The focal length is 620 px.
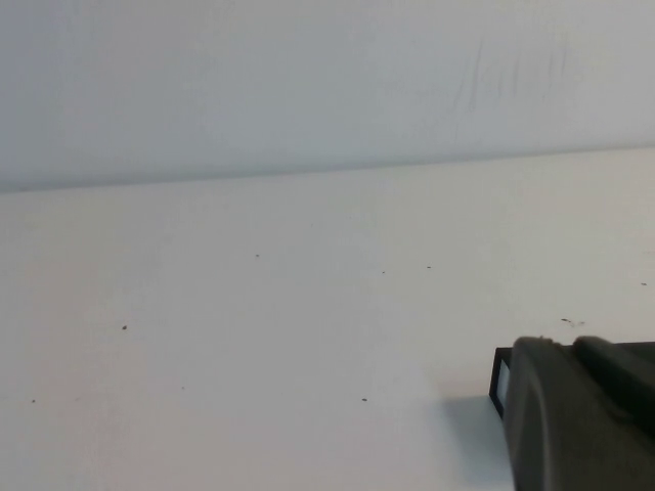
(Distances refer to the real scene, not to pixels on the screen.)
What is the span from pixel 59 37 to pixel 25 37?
1.20 inches

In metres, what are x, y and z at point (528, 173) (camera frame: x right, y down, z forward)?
(0.232, -0.098, 0.707)

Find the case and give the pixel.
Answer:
(500, 378)

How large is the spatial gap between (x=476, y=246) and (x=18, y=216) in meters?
0.421

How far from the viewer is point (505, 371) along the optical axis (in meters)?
0.350

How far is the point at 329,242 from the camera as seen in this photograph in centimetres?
55.1

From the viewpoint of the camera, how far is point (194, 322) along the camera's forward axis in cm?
43.7

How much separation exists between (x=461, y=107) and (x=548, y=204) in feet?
0.475

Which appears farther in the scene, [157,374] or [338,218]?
[338,218]

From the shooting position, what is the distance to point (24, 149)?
25.09 inches

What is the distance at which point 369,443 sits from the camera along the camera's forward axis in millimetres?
342

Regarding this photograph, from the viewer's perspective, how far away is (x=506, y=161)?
0.740m

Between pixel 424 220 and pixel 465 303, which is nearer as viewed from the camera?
pixel 465 303

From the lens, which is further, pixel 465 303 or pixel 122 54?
pixel 122 54

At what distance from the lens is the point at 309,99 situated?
658 millimetres

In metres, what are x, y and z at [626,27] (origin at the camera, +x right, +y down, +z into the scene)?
(0.324, -0.249, 0.668)

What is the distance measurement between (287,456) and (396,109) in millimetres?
449

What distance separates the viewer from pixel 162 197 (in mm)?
630
